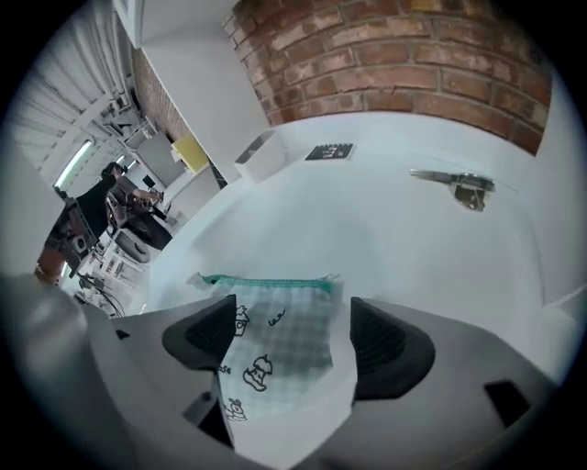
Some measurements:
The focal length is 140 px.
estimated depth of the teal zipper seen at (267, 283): 13.1cm
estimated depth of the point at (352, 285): 12.1cm
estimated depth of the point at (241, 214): 26.6cm
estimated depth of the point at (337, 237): 16.1cm
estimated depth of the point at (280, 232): 19.8cm
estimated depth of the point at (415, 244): 12.0cm
